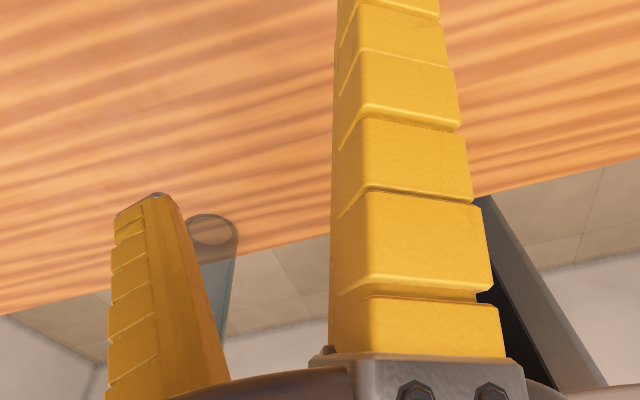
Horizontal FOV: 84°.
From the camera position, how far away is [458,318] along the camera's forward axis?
0.137 feet

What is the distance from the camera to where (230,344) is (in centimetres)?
202.4

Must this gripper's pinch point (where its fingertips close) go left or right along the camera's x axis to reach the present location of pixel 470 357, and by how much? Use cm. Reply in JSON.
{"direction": "right", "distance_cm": 2.0}

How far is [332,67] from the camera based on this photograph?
288 mm

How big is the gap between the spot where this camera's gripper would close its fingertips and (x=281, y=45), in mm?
170

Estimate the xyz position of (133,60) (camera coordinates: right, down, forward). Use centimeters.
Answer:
(-14.3, -10.7, 27.4)

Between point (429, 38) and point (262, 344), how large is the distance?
6.895ft

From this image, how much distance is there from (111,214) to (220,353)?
13.61 inches

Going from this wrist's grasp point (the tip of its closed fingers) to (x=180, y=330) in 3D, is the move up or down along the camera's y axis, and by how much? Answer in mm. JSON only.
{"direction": "down", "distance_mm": 49}

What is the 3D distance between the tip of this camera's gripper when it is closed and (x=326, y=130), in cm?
19.3

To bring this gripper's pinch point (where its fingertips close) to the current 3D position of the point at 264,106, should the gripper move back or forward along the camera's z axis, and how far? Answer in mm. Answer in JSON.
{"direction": "forward", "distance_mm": 166}

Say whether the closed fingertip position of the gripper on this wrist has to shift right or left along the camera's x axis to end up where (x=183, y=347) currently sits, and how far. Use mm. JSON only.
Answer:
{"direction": "left", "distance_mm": 31}

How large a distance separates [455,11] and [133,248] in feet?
0.882

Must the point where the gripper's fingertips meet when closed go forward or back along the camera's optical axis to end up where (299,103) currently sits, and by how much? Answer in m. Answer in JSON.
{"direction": "forward", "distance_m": 0.167}

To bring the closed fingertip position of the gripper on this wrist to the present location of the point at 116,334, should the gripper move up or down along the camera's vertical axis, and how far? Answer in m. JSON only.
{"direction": "down", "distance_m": 0.052}

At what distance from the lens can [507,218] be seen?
1514mm

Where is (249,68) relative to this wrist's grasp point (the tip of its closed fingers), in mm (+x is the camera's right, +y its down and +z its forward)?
(-53, -89, 143)

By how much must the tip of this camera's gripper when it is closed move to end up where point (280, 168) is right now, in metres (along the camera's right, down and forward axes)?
(-0.036, -0.016, 0.213)

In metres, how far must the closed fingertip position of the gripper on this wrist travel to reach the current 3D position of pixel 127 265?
0.074

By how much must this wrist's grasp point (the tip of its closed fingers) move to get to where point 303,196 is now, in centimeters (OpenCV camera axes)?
(-1.4, 1.2, 24.0)
